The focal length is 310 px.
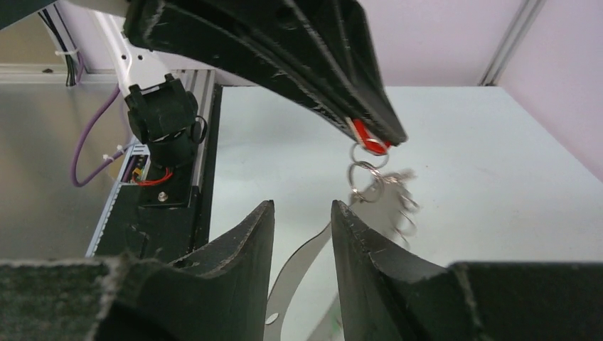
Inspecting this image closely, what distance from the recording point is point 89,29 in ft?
2.086

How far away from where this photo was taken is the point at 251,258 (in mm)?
81

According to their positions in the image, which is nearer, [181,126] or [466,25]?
[181,126]

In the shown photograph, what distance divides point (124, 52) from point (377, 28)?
54.9cm

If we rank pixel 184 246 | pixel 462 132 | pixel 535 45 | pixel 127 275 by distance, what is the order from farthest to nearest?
pixel 535 45 → pixel 462 132 → pixel 184 246 → pixel 127 275

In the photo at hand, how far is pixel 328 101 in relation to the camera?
0.140 meters

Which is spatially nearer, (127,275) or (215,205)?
(127,275)

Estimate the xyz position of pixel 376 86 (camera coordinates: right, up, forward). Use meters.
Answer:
(0.038, 0.044, 0.159)

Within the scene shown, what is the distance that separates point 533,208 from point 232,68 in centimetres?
57.2

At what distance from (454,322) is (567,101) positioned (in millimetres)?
814

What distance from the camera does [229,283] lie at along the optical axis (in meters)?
0.059

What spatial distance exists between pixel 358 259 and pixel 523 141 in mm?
713

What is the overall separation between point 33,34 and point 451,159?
35.17 inches

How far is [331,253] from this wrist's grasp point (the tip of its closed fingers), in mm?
292

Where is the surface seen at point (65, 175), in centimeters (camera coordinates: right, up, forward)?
(-38.4, -0.5, 48.7)

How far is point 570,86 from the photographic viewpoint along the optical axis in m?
0.622

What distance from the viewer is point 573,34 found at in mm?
613

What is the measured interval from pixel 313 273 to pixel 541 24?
75.0 cm

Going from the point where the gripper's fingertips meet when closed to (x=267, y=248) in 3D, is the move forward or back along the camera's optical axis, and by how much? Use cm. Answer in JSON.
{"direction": "back", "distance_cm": 3.6}

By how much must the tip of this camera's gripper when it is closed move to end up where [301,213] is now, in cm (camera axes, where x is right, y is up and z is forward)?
(-0.4, -4.7, 31.8)

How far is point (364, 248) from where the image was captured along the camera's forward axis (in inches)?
3.39

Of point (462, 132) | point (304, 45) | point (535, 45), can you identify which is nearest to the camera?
point (304, 45)

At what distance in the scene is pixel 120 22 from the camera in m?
0.369

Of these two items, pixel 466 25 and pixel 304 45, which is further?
pixel 466 25

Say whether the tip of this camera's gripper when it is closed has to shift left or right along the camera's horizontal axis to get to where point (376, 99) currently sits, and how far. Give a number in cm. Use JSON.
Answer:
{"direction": "right", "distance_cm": 3.7}

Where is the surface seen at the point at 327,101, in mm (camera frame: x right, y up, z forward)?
(11, 32, 140)

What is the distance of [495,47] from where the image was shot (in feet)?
2.545
